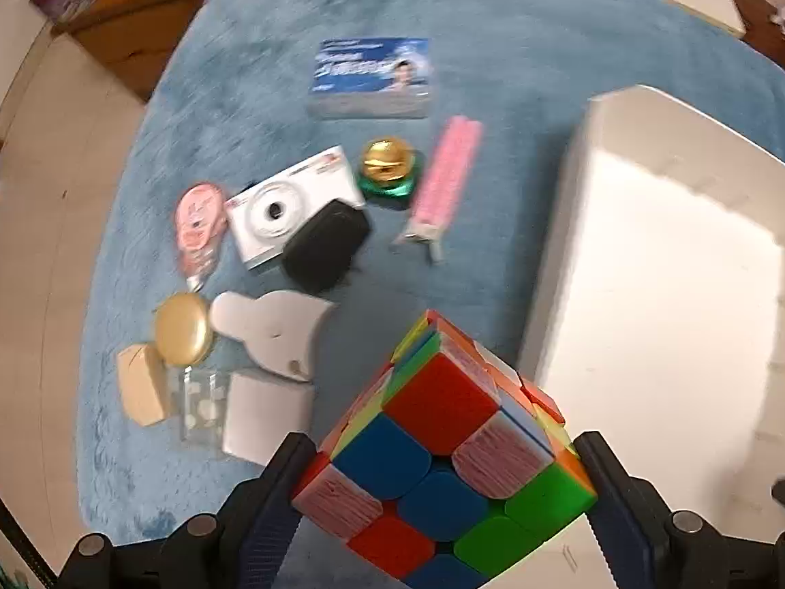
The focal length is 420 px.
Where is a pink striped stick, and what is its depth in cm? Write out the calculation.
Position in the image: (450, 174)
Endpoints: (422, 178), (462, 193)
Size in the image = sqrt((462 - 422)^2 + (193 - 178)^2) = 43 px
Actual size: about 2.8 cm
Depth = focal length * actual size / size in the image = 420 * 2.8 / 43 = 27.3 cm
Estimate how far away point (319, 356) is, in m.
0.274
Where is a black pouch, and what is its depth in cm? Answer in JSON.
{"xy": [327, 245], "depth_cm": 24.2}
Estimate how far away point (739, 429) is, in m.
0.275
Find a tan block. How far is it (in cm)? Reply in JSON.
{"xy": [143, 385], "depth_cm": 24.9}
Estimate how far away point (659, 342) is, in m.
0.277
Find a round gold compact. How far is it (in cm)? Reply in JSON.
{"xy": [184, 327], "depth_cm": 25.9}
